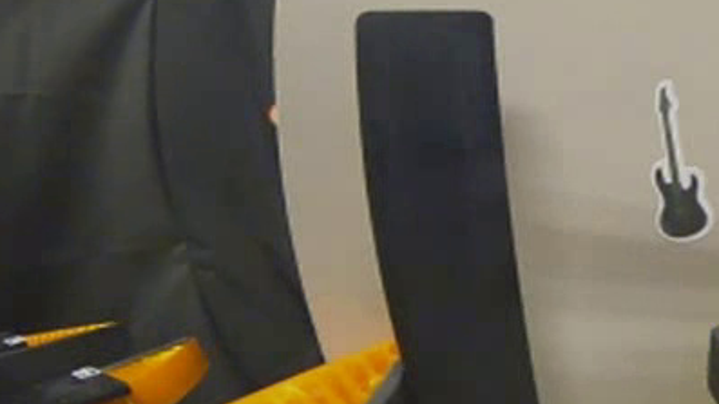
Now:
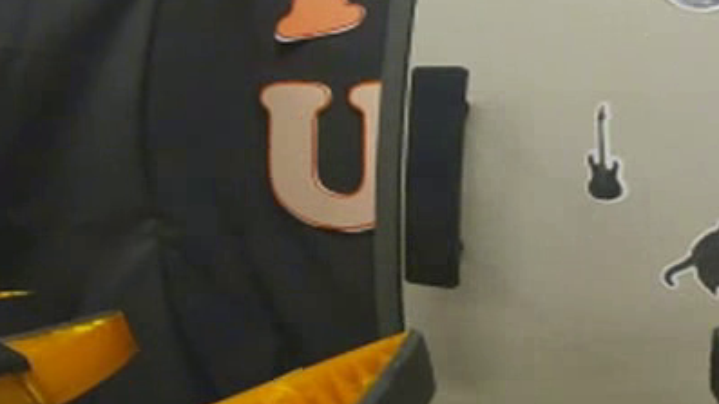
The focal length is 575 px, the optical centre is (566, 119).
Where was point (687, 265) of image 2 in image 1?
out of view
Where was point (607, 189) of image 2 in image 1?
[686, 213]
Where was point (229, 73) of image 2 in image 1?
[232, 96]
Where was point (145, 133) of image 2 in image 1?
[153, 175]
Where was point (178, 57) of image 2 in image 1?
[175, 92]
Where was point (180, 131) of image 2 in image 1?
[188, 169]
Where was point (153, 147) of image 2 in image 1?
[162, 189]
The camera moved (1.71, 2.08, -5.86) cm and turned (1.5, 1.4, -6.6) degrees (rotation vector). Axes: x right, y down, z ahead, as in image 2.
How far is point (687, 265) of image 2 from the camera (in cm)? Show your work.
Same point in image 1: out of view, so can't triangulate
Estimated depth ≈ 28.1 cm
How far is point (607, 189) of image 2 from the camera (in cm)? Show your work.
Same point in image 1: (686, 213)
Lens distortion: too large to triangulate
Estimated depth ≈ 29.7 cm
